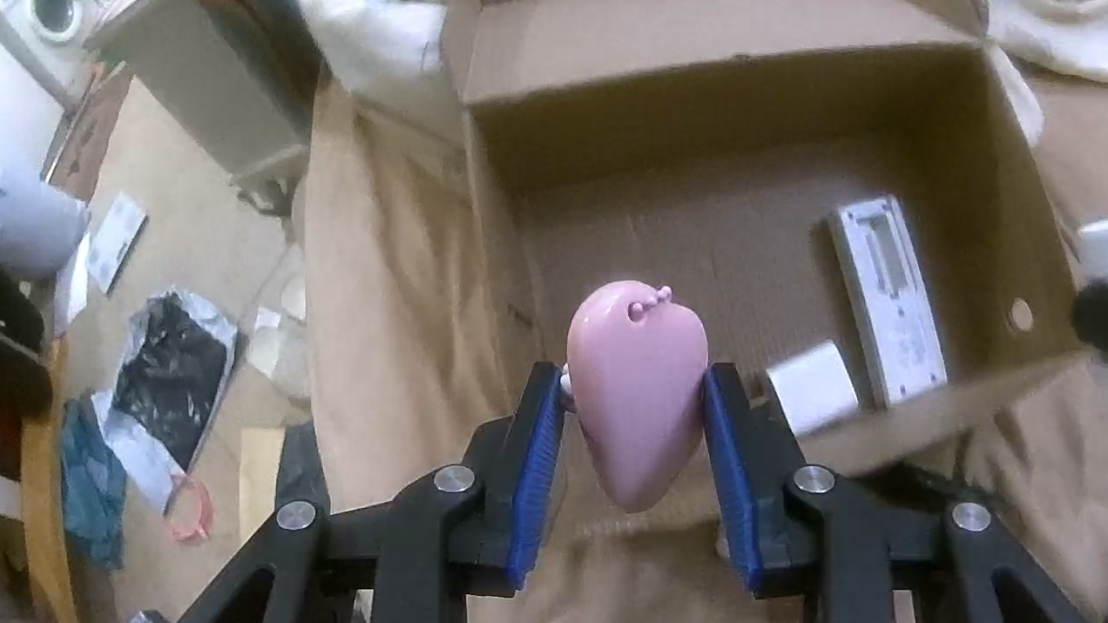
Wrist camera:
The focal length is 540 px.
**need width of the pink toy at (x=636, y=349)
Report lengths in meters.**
0.027 m.

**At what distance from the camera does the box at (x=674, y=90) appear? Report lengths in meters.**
0.245 m.

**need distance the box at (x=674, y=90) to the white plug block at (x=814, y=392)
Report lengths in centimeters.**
17.3 cm.

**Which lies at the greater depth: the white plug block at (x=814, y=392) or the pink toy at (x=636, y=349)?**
The white plug block.

